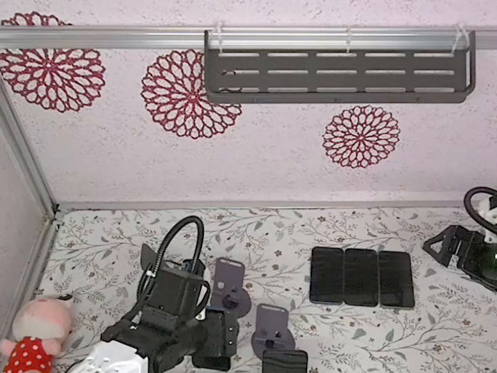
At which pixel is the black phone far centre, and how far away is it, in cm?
(328, 266), 113.0 cm
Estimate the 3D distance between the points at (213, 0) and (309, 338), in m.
0.644
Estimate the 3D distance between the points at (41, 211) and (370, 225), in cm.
79.0
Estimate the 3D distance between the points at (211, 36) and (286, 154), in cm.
33.4
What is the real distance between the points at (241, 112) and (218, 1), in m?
0.236
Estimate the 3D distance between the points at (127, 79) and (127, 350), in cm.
64.0
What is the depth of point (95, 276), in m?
1.109
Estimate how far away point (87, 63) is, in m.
1.004
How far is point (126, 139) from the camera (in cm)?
113.5
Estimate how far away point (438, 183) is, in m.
1.260
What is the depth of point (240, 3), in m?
0.916
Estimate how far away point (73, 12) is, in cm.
92.7
